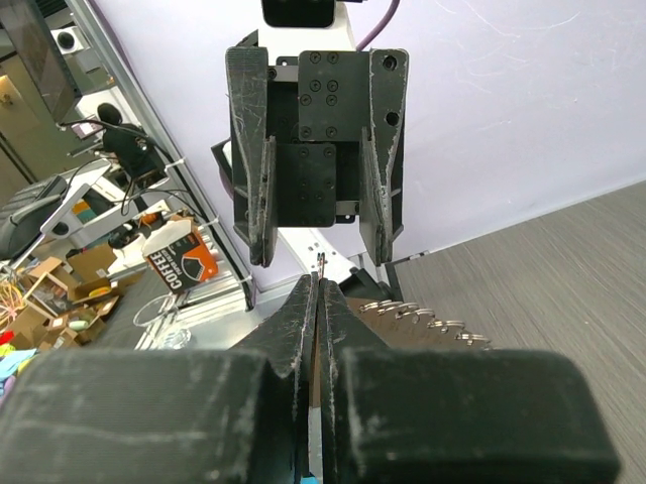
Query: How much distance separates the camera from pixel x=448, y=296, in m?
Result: about 0.638 meters
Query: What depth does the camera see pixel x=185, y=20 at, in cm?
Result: about 63.2 centimeters
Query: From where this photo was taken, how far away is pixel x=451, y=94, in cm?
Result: about 69.1 centimeters
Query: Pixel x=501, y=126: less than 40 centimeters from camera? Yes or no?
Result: no
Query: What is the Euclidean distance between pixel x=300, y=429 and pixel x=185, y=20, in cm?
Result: about 72.3 centimeters
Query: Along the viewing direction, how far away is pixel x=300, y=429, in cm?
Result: about 6.3 centimeters
